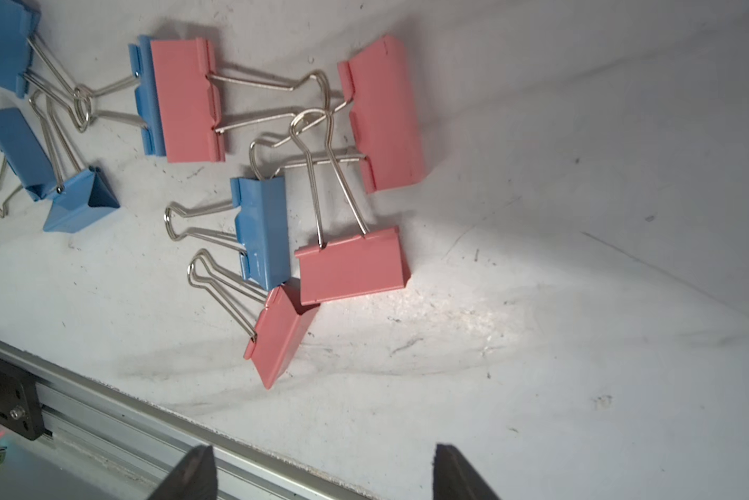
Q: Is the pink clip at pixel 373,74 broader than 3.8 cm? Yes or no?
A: No
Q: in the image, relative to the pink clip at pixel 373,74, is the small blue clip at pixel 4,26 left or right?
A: left
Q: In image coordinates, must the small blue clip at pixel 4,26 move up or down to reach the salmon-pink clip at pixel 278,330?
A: down
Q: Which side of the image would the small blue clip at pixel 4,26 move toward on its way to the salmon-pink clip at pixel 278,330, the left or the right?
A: right
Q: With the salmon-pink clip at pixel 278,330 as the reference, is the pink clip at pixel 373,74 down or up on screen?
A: up
